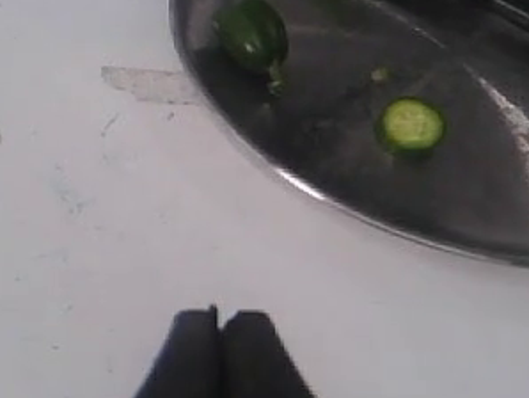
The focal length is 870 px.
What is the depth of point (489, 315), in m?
0.28
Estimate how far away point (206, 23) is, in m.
0.38
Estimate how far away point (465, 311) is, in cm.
28.3
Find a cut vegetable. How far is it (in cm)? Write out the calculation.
Position in the image: (409, 128)
Endpoints: (377, 126), (444, 126)
Apparent size = 444 - 377 = 67 px
Real size: about 2.5 cm
Depth = focal length * real size / apparent size = 870 * 2.5 / 67 = 32.5 cm
